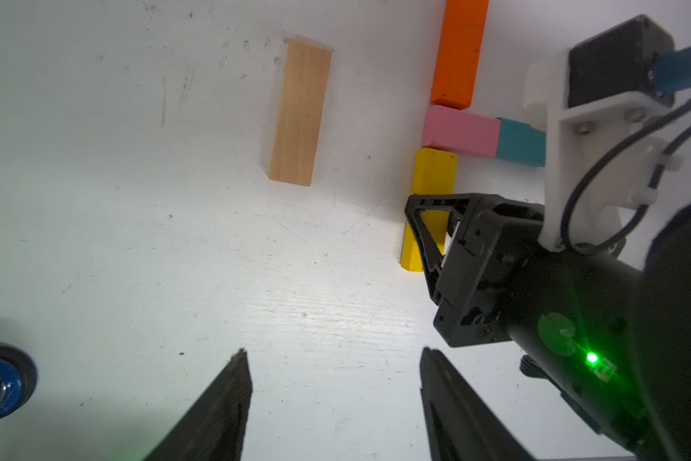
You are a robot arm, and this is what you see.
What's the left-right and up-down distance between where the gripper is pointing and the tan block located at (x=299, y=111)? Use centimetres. Left: 2.9 centimeters / up: 5.3 centimeters
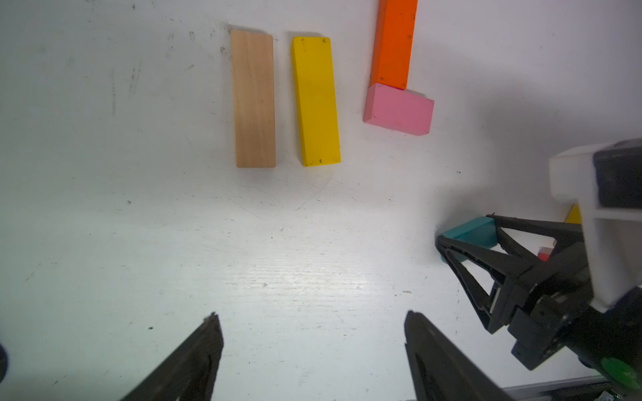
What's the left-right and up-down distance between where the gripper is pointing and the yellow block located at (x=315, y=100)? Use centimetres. Left: 0.2 centimeters / up: 7.3 centimeters
